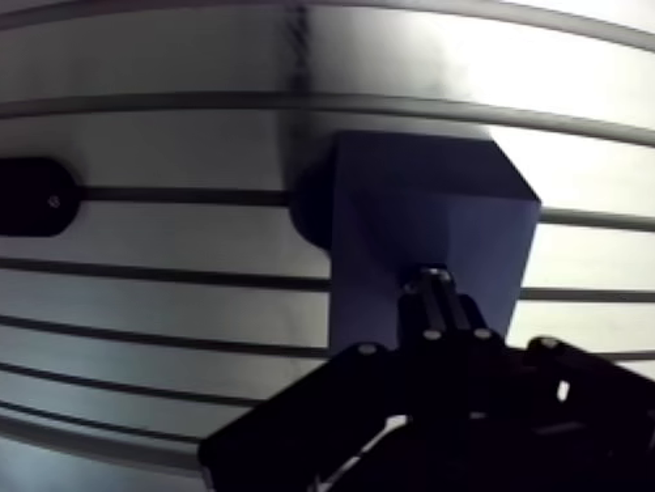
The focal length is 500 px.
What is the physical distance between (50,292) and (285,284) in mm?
157

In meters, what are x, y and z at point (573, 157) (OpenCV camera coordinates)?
(0.123, -0.045, 0.228)

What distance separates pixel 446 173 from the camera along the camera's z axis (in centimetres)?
18.6

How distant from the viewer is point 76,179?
248 millimetres

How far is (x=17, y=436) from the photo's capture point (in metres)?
0.361

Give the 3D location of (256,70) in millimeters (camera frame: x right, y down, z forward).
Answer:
(-32, -80, 216)

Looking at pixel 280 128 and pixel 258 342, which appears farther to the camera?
pixel 258 342

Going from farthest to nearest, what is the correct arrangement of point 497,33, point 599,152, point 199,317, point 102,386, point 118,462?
1. point 118,462
2. point 102,386
3. point 199,317
4. point 599,152
5. point 497,33

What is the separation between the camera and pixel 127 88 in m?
0.222

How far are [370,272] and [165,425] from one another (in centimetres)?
24.6

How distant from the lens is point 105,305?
290mm

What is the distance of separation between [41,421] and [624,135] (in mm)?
473

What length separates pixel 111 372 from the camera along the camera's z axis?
0.319 meters

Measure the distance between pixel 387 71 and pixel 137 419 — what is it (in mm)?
299

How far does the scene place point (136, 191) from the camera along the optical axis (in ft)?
0.845

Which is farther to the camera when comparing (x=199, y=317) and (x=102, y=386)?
(x=102, y=386)

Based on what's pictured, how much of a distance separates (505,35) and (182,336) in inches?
9.67

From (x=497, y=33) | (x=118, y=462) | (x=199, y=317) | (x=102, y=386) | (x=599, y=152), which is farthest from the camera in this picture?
(x=118, y=462)

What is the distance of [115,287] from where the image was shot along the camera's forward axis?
0.929 ft

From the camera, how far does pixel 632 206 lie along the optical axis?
0.777 feet

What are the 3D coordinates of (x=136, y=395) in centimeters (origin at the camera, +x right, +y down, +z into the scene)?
(-13.7, 10.7, 33.0)

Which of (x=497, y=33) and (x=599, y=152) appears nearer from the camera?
(x=497, y=33)

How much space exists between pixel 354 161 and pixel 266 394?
0.189 m
